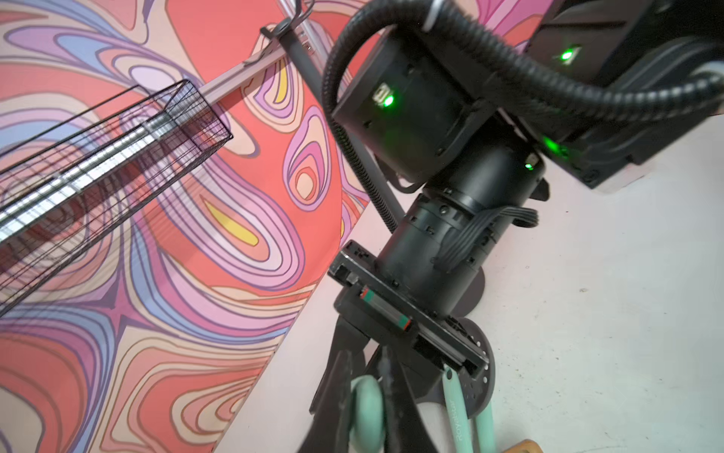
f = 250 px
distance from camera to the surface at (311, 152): 0.71 metres.
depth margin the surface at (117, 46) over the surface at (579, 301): 0.13 metres.
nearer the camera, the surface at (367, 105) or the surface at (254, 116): The surface at (367, 105).
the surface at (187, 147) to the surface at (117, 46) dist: 0.18 metres.
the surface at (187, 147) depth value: 0.50 metres.
